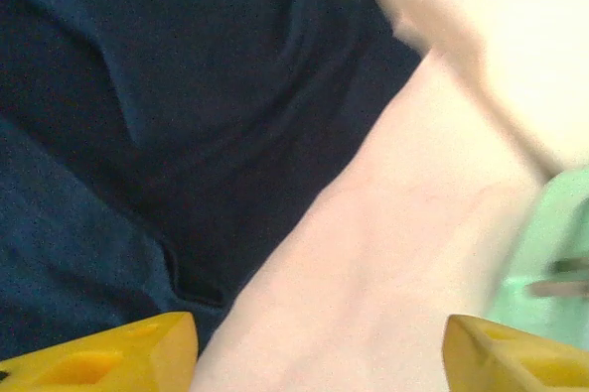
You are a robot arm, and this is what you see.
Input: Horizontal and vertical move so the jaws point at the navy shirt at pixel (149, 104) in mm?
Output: 94 to the left, 20 up
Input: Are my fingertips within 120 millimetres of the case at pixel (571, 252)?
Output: no
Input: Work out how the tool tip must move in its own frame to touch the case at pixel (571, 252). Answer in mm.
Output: 173 to the right, 84 down, 153 forward
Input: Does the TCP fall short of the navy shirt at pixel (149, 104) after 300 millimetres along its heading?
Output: no
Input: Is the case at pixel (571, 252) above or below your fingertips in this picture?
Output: above
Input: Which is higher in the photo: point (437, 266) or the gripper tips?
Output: point (437, 266)
